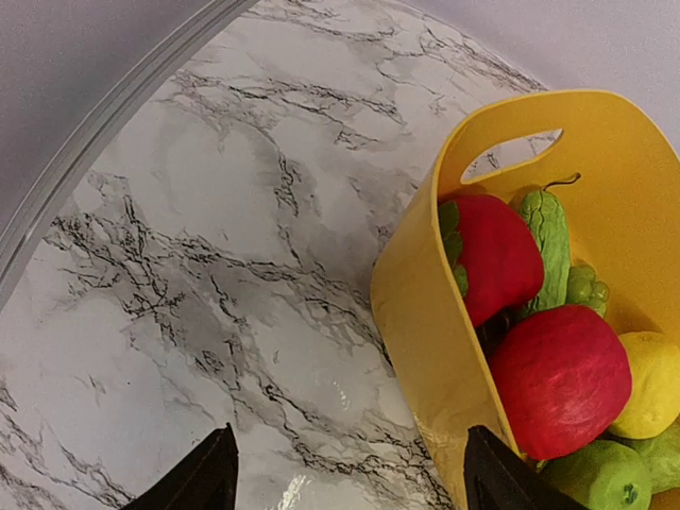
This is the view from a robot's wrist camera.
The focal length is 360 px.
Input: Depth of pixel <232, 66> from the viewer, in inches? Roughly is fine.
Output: It's roughly 9 inches from the lens.
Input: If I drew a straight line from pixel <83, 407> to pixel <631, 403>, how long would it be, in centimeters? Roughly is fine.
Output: Roughly 33 centimeters.
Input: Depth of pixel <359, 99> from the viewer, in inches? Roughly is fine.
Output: I'd say 10 inches.
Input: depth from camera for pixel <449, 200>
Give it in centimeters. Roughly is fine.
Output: I'd estimate 17 centimeters.
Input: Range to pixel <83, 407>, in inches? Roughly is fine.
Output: 6 inches or so.
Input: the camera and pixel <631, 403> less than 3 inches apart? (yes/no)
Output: no
